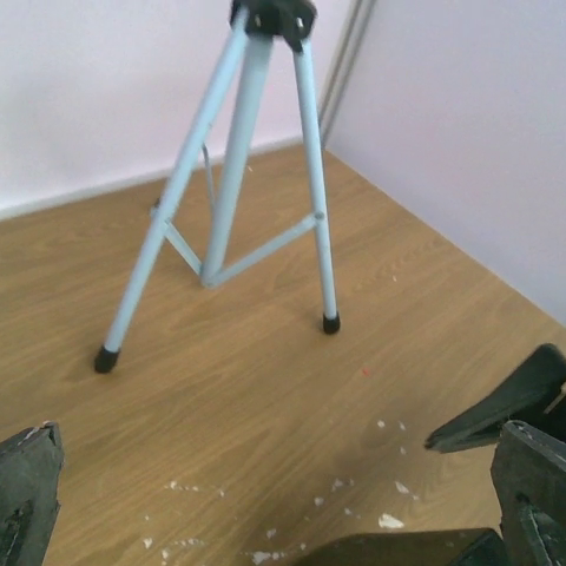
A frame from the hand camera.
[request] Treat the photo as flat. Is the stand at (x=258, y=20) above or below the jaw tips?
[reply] above
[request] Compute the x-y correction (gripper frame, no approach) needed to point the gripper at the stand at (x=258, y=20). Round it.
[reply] 1 centimetre left, then 10 centimetres up
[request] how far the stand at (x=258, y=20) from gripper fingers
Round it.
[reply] 29 centimetres
